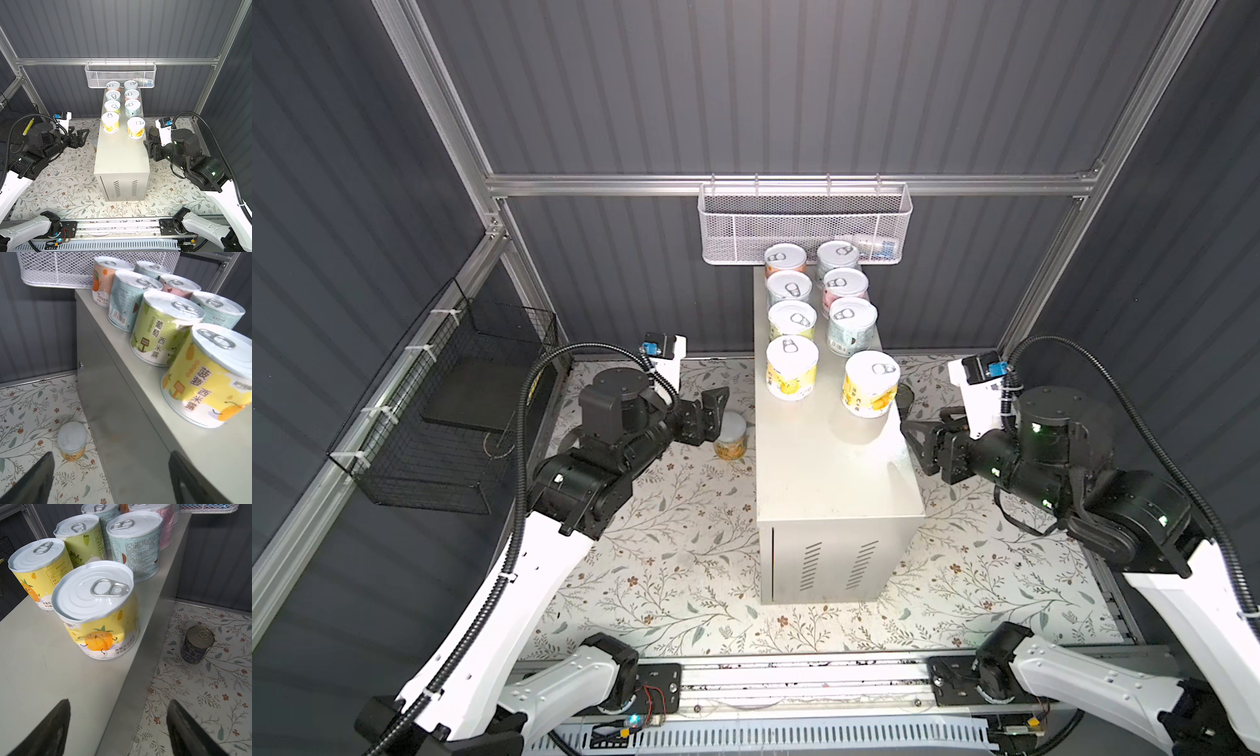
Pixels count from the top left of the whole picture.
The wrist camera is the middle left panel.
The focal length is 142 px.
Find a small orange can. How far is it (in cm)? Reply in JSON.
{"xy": [72, 441], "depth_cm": 36.4}
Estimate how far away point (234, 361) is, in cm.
10.8
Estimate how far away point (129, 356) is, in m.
0.19
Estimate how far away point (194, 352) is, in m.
0.12
